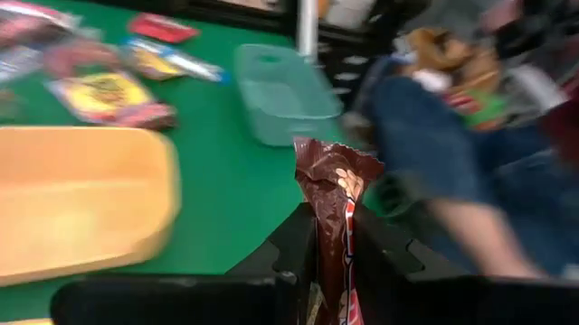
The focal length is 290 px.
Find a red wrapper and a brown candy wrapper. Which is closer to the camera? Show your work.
Red wrapper: at (156, 26), depth ~ 45.7 cm
Brown candy wrapper: at (336, 171), depth ~ 9.6 cm
Comparison: 9.6 < 45.7
Closer to the camera: brown candy wrapper
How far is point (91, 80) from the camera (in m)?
0.330
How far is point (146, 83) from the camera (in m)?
0.371
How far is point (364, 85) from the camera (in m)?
0.738
